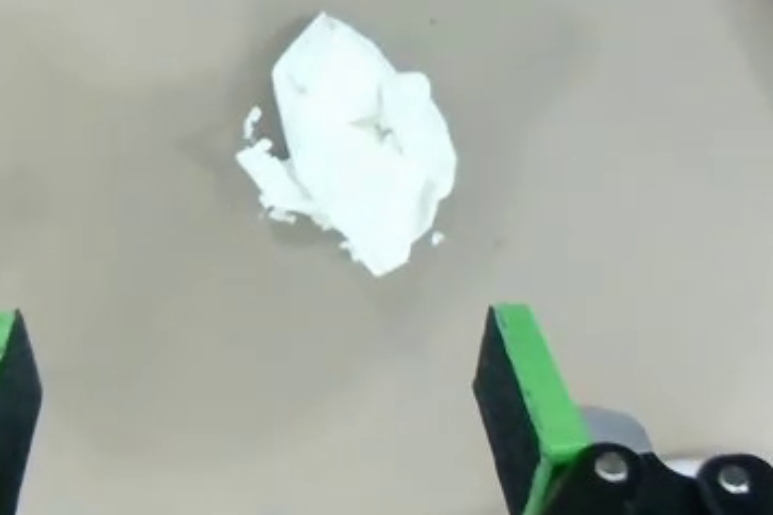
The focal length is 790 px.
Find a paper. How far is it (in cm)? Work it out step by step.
Position in the image: (365, 166)
Edges: (276, 103), (446, 196)
Size in the image = √((446 - 276)² + (196 - 103)²) = 194 px
Physical size ≈ 7.2 cm
Distance = focal length · physical size / size in the image = 790 · 7.2 / 194 = 29.3 cm
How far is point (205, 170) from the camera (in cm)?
28.7
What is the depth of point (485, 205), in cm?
29.4
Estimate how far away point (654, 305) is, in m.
0.309
